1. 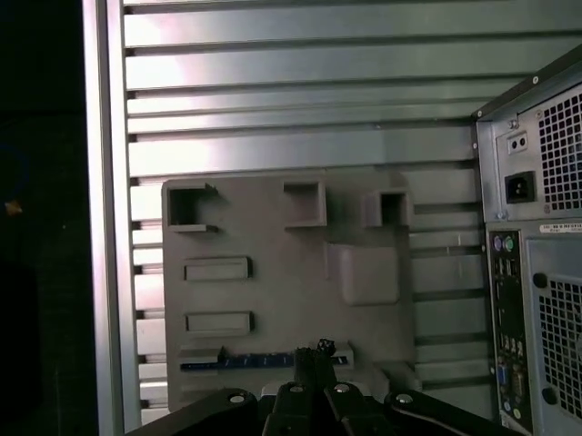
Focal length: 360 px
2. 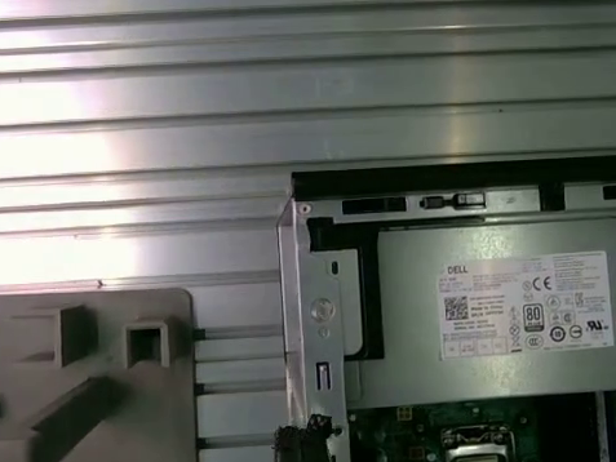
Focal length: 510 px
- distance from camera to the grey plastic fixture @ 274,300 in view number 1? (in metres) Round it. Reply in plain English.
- Looking through the camera, the grey plastic fixture @ 274,300 in view number 1 is about 0.31 metres away.
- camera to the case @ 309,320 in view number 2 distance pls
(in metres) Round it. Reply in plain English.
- From where the picture was taken, the case @ 309,320 in view number 2 is about 0.21 metres away.
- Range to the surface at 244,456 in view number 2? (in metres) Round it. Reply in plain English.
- Relative to the camera, the surface at 244,456 in view number 2 sits at a depth of 0.36 metres.
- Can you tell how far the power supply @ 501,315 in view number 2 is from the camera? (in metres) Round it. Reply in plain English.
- The distance between the lens and the power supply @ 501,315 in view number 2 is 0.23 metres.
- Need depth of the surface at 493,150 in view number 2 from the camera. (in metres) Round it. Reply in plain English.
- As far as I can tell, the surface at 493,150 in view number 2 is 0.40 metres from the camera.
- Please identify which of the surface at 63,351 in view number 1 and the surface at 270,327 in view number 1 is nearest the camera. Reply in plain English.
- The surface at 63,351 in view number 1 and the surface at 270,327 in view number 1 differ in depth, and the closer of them is the surface at 270,327 in view number 1.
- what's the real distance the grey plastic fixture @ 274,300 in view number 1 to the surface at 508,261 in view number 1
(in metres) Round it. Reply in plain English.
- As the crow flies, the grey plastic fixture @ 274,300 in view number 1 to the surface at 508,261 in view number 1 is 0.20 metres.
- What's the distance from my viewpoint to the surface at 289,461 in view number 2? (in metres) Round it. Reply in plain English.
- The distance from the camera to the surface at 289,461 in view number 2 is 0.15 metres.
